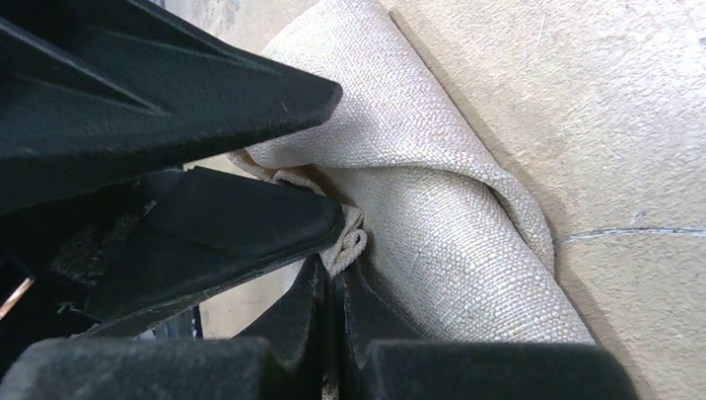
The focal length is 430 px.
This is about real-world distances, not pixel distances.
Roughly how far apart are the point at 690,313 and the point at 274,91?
0.089m

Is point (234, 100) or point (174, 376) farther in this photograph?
point (234, 100)

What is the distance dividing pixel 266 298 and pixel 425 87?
143 millimetres

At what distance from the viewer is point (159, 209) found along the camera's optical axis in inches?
5.33

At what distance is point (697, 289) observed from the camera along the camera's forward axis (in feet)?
0.249

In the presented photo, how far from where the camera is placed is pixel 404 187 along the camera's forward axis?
0.113 metres

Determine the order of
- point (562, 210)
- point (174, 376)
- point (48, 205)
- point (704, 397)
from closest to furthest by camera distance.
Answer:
point (174, 376) → point (704, 397) → point (562, 210) → point (48, 205)

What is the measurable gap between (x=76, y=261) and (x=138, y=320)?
0.028 metres

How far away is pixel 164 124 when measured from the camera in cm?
8.2

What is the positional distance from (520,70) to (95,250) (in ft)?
0.424

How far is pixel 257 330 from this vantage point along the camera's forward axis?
0.081 m

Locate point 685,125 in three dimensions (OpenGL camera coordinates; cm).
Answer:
(6.0, 1.3, -7.9)

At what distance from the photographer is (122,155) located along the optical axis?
0.077 m

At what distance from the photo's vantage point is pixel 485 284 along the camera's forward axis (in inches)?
3.78

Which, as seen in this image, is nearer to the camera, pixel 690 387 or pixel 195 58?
pixel 690 387

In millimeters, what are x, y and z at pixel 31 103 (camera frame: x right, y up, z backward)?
(-66, 20, -85)

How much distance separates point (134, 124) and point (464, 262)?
0.076 metres

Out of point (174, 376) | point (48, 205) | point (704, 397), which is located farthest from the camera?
point (48, 205)

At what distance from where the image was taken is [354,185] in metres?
0.132

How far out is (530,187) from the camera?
103mm

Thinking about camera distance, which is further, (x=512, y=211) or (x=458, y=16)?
(x=458, y=16)

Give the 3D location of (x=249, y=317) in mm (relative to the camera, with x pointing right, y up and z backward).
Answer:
(-57, -65, -232)

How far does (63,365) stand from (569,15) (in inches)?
4.36
